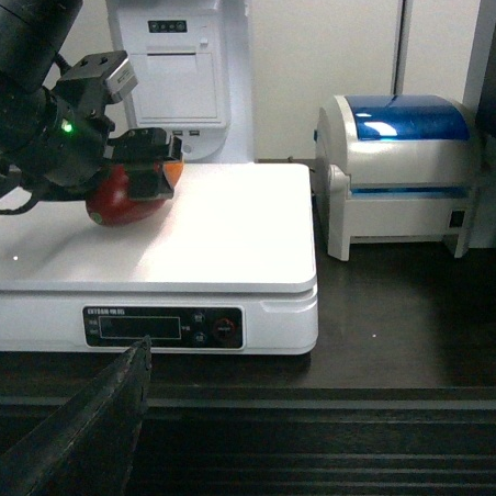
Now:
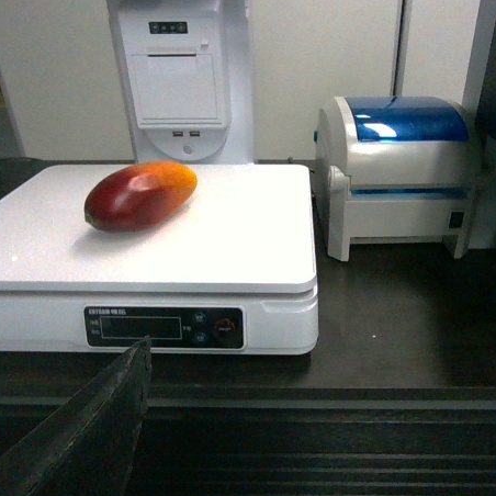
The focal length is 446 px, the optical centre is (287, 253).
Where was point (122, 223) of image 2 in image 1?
[121, 222]
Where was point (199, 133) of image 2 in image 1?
[198, 132]
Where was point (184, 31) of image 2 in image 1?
[184, 30]
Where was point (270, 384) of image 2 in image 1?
[270, 384]
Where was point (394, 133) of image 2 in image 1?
[395, 132]
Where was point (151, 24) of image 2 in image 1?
[151, 23]
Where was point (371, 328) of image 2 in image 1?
[371, 328]
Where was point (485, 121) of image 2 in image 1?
[486, 120]
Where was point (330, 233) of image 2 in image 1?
[330, 232]
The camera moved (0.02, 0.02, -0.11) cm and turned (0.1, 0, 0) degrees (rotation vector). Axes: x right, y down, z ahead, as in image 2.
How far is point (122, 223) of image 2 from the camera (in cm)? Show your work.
Same point in image 1: (121, 222)
Lens distortion: small
Without the rotation = (121, 222) rotated by (-0.1, 0, 0) degrees = (121, 223)
Disparity in x = 121 - 122 = -1 px, too small to triangulate
Estimated depth ≈ 39.3 cm
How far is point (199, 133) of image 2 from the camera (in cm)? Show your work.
Same point in image 1: (198, 132)
Lens distortion: small
Without the rotation = (198, 132) rotated by (-0.1, 0, 0) degrees = (198, 133)
Disparity in x = 198 - 199 = -1 px, too small to triangulate
Estimated depth ≈ 63.2 cm
